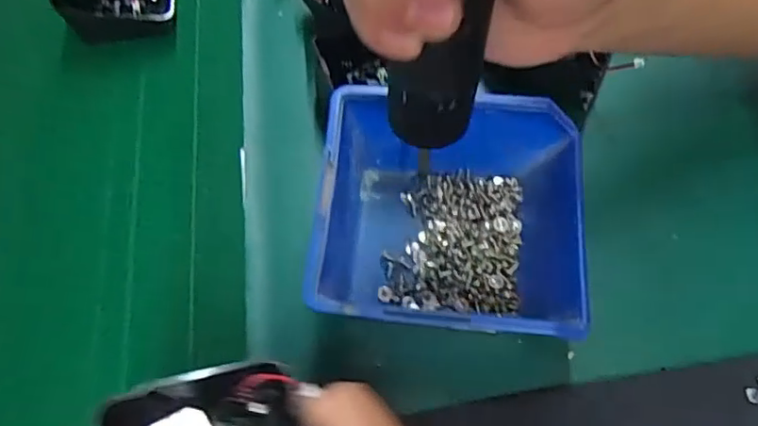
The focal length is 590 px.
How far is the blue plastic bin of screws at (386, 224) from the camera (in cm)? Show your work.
Edge pixels: (314, 213), (583, 213)
True span ≈ 13.0 cm
Span in pixels = 583 − 314 = 269 px
Depth = focal length × true span / span in pixels = 590 × 13.0 / 269 = 28.5 cm
